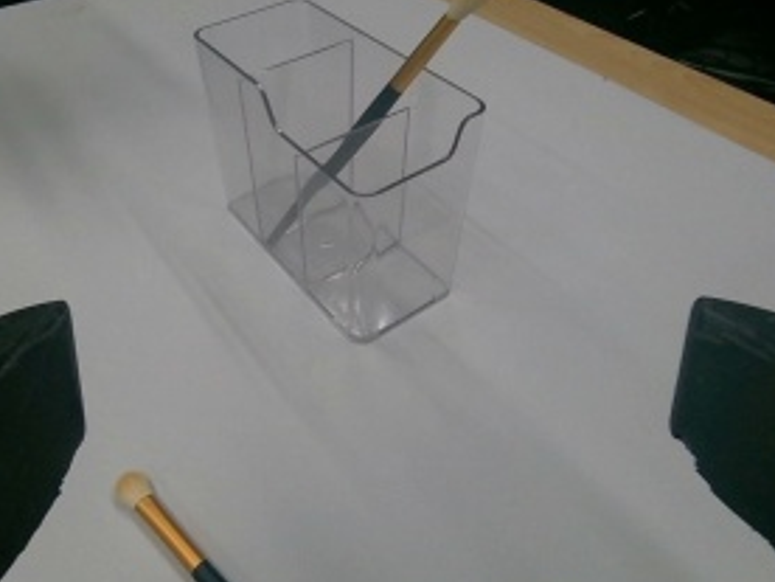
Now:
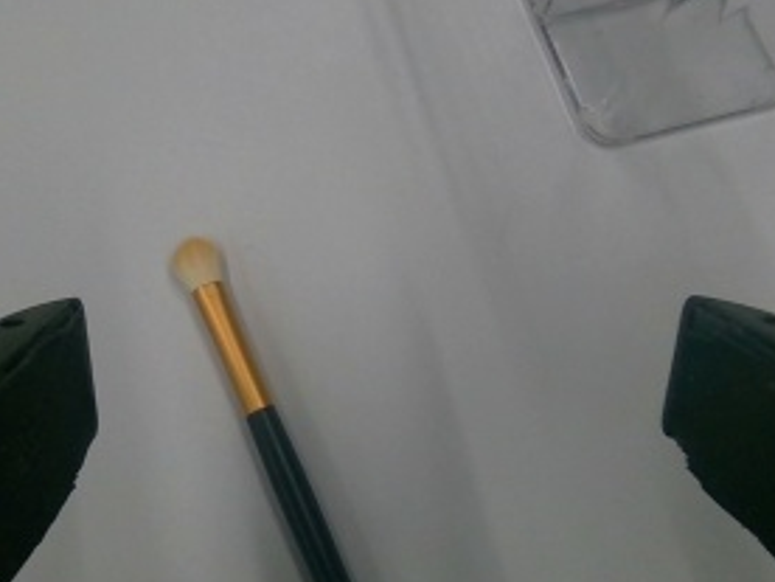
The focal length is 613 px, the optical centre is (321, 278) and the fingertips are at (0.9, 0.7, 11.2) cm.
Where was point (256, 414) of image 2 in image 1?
[198, 568]
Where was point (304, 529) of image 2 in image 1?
out of view
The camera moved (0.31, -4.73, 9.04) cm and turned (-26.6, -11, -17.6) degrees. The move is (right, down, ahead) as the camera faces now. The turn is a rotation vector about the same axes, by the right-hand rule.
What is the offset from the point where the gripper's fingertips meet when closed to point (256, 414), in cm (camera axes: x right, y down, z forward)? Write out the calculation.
In image 1: (198, 568)
Lens distortion: small
Corrected for the turn = (198, 568) rotated by (26.6, 11, 17.6) degrees = (291, 237)
Shift in y = 237 − 414 = -177 px
Pixels from centre = 237 − 278 = -41 px
Depth = (focal length × move down − pixels from centre × move ahead) ÷ shift = (613 × (-4.73) − (-41) × 9.04) ÷ (-177) = (-2899.49 − (-370.64)) ÷ (-177) = -2528.85 ÷ (-177) = 14.3 cm
Right of the camera = (x − centre x) × depth ÷ focal length = (256 − 321) × 14.3 ÷ 613 = -1.5 cm
Down from the camera = (y − centre y) × depth ÷ focal length = (414 − 278) × 14.3 ÷ 613 = 3.2 cm
From the fingertips = (right, down, depth) − fingertips = (-1.5, 3.2, 14.3) − (0.9, 0.7, 11.2) = (-2.4, 2.5, 3.1) cm
Between the fingers? no
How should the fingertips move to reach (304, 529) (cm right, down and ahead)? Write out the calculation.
In image 1: out of view, so can't triangulate
Estimated depth ≈ 13.8 cm
Right of the camera = (x − centre x) × depth ÷ focal length = (304 − 321) × 13.8 ÷ 613 = -0.4 cm
Down from the camera = (y − centre y) × depth ÷ focal length = (529 − 278) × 13.8 ÷ 613 = 5.7 cm
From the fingertips = (right, down, depth) − fingertips = (-0.4, 5.7, 13.8) − (0.9, 0.7, 11.2) = (-1.3, 5.0, 2.6) cm
Between the fingers? no
